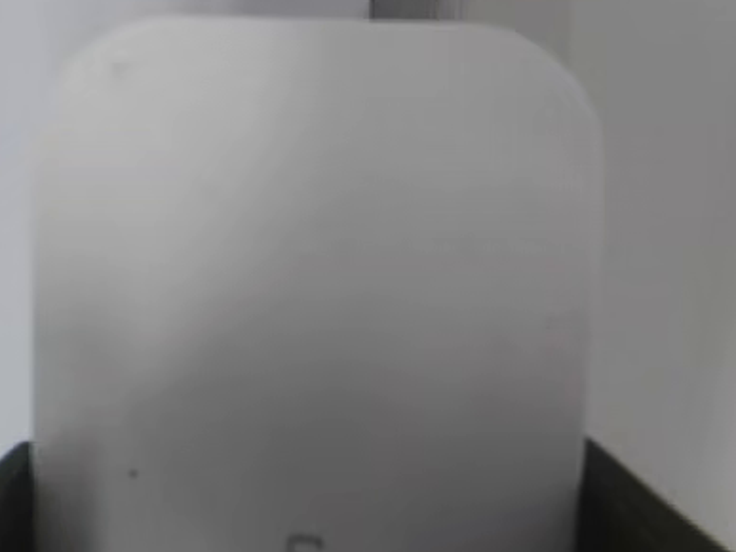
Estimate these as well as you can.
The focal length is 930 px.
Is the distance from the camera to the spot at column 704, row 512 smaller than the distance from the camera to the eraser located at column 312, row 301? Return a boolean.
False

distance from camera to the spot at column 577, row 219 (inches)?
~3.9 in.

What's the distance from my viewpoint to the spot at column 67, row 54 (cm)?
~19.7 cm.

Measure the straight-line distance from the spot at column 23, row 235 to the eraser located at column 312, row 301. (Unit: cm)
~12.7 cm.

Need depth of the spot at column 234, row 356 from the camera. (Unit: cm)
~9.7 cm.

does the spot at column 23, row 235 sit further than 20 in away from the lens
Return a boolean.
False

